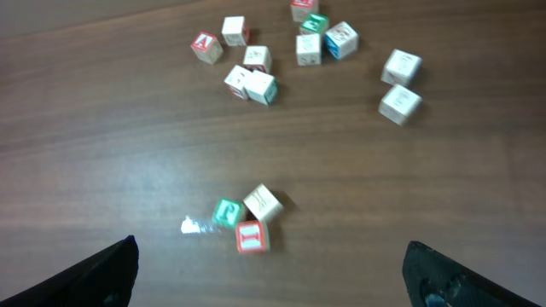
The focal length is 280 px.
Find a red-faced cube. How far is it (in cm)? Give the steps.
Position in the image: (207, 49)
Endpoints: (196, 36), (217, 58)
Size in the image = √((217 − 196)² + (58 − 36)²) = 30 px
Real size ≈ 4.4 cm
Distance = focal length × real size ÷ size in the image = 280 × 4.4 ÷ 30 = 41.1 cm
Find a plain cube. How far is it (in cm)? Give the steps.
Position in the image: (401, 101)
Endpoints: (386, 95), (412, 113)
Size in the image = √((412 − 386)² + (113 − 95)²) = 32 px
Real size ≈ 3.5 cm
Distance = focal length × real size ÷ size in the image = 280 × 3.5 ÷ 32 = 30.6 cm
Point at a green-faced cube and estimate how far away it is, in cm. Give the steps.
Position in the image: (230, 212)
Endpoints: (216, 209), (243, 218)
Size in the image = √((243 − 216)² + (218 − 209)²) = 28 px
Real size ≈ 3.3 cm
Distance = focal length × real size ÷ size in the image = 280 × 3.3 ÷ 28 = 33.0 cm
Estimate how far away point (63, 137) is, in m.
0.442
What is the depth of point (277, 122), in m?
0.371
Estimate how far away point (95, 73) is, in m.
0.475
